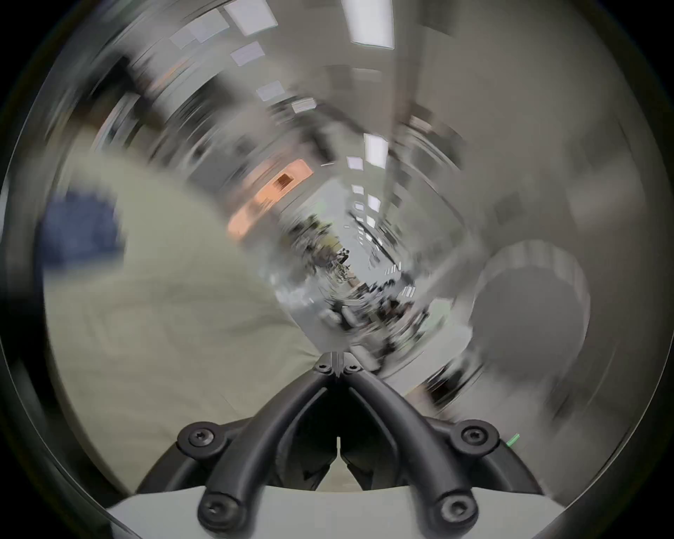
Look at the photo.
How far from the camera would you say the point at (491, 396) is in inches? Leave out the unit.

32.2

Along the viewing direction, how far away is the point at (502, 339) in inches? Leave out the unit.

34.9

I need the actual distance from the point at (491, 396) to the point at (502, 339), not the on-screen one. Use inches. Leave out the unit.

14.7

